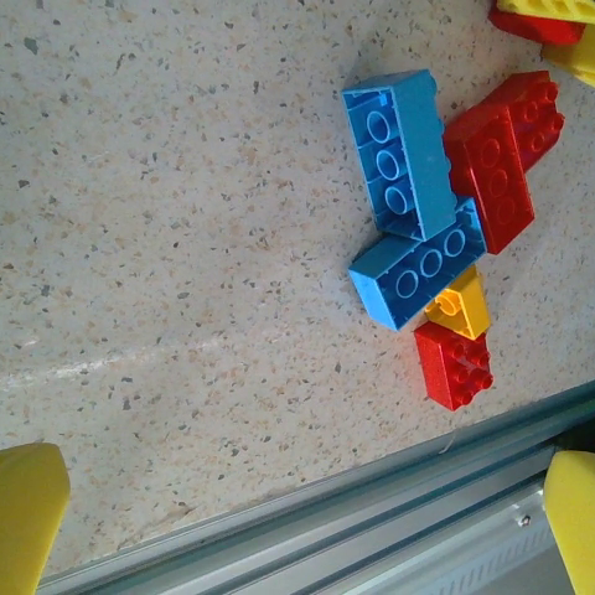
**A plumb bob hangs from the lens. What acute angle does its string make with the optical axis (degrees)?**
about 35 deg

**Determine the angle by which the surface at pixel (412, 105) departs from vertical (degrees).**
about 88 deg

